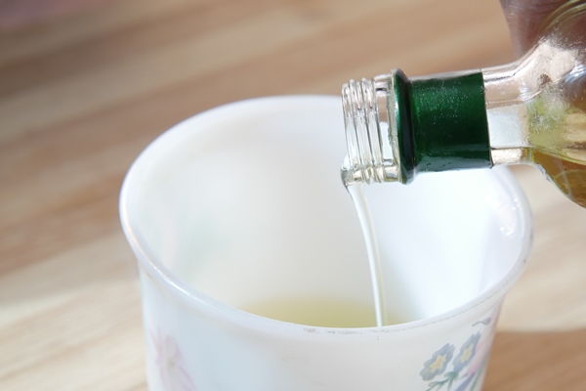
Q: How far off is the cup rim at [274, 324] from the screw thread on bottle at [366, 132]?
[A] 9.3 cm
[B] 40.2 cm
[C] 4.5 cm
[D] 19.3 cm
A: C
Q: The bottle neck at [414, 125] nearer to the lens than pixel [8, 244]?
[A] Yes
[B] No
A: A
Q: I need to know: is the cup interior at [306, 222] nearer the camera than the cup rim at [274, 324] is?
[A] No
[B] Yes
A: A
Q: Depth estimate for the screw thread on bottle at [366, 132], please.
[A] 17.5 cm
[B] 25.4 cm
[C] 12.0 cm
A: B
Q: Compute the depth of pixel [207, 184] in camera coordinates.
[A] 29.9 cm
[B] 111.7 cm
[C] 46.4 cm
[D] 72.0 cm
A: A
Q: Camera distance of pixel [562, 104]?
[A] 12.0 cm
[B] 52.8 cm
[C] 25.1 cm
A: C
